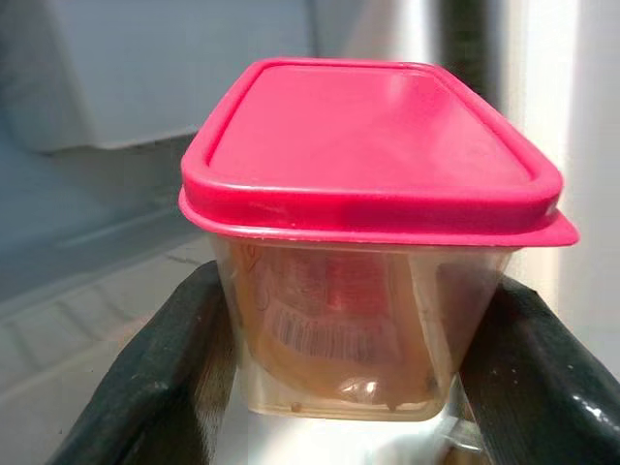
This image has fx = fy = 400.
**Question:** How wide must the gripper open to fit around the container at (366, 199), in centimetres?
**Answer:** 6.5

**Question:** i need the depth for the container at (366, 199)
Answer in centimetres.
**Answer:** 5.5

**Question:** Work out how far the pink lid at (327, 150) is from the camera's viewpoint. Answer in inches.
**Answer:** 2.7

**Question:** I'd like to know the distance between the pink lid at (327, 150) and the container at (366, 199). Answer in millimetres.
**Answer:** 16

